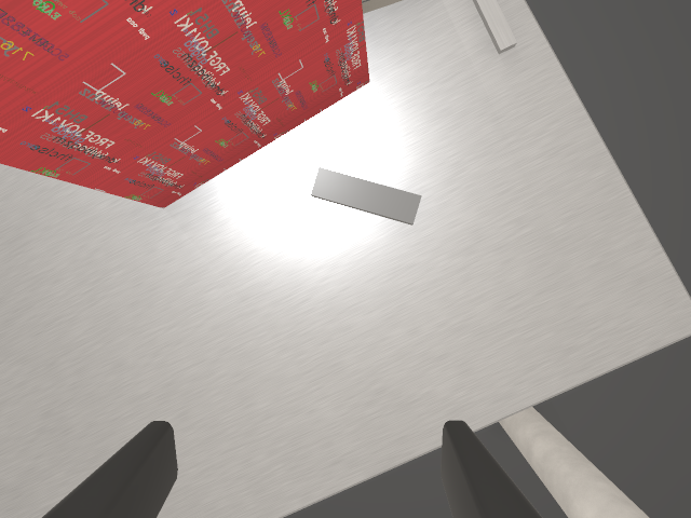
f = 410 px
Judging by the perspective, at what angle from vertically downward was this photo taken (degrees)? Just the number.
6
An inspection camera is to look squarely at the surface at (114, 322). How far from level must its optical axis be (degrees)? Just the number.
90
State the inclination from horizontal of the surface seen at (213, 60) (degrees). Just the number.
90
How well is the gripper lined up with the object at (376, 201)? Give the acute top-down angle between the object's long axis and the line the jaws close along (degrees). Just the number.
17
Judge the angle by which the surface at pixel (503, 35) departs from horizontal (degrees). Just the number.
0
